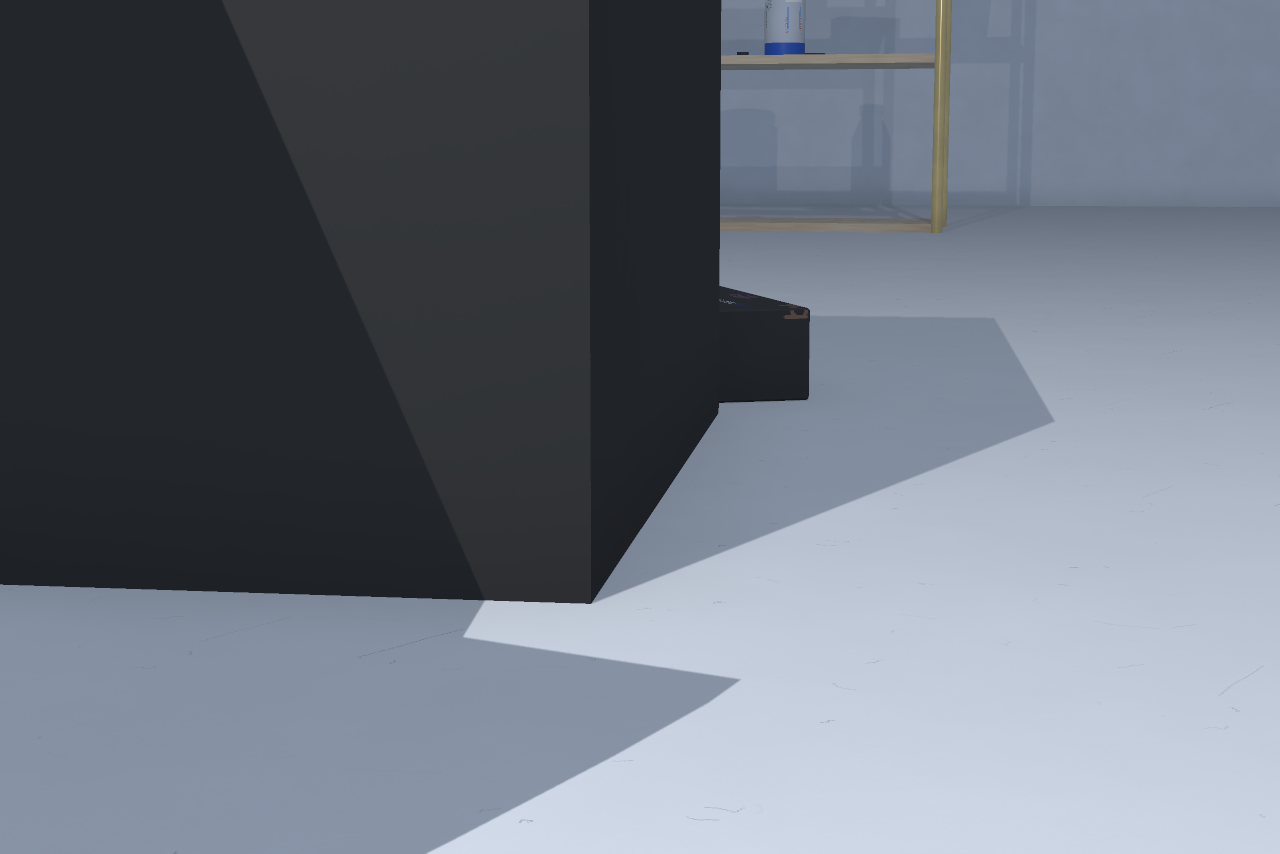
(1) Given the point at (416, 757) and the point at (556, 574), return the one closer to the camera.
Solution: point at (416, 757)
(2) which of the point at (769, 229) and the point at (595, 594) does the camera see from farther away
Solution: point at (769, 229)
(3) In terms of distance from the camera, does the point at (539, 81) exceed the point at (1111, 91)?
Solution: no
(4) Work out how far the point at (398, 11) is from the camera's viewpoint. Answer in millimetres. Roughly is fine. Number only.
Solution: 393
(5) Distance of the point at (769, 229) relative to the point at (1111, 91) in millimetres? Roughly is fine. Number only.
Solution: 1212
